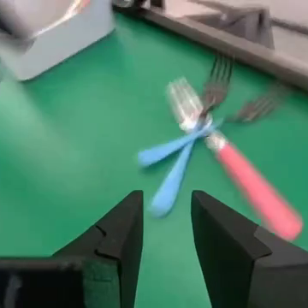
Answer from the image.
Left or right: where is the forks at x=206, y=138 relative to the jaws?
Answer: Right.
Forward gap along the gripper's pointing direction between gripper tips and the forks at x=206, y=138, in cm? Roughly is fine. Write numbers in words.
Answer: Nineteen centimetres.
